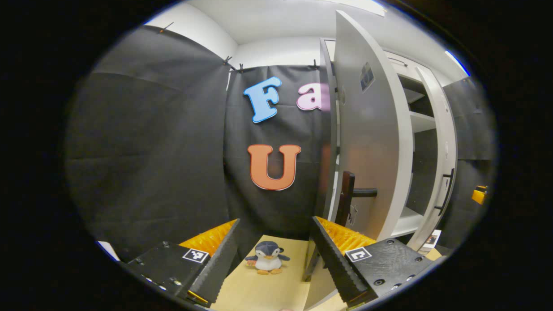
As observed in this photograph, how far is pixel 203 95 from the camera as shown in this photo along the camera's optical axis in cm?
71.7

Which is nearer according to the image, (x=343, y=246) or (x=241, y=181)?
(x=343, y=246)

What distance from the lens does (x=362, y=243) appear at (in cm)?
7.3

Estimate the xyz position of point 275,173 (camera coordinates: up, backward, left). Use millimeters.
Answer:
(-131, -891, 9)

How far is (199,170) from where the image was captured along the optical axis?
720mm

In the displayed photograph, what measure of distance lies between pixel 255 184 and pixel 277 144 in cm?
32.6

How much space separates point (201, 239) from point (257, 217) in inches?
36.46

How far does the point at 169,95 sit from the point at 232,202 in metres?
0.871

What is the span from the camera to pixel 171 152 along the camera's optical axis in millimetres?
548

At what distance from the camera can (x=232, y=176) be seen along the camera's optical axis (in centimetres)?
93.5

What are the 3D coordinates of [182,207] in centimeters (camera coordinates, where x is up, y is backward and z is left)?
(-30.0, -57.5, 48.8)

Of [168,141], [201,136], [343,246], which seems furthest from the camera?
[201,136]

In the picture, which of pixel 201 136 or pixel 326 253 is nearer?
pixel 326 253

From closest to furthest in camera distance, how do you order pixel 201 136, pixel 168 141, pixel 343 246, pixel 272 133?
pixel 343 246
pixel 168 141
pixel 201 136
pixel 272 133

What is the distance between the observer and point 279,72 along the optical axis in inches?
36.63

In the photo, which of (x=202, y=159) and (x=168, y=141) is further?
(x=202, y=159)

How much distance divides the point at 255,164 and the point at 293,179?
269mm

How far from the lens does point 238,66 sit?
1011 millimetres

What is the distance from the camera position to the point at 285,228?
87.6 centimetres

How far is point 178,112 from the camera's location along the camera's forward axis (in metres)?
0.567

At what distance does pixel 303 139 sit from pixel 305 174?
248 millimetres

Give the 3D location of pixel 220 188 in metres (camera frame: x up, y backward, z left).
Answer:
(-0.248, -0.887, 0.377)

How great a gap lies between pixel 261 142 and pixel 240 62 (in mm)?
942
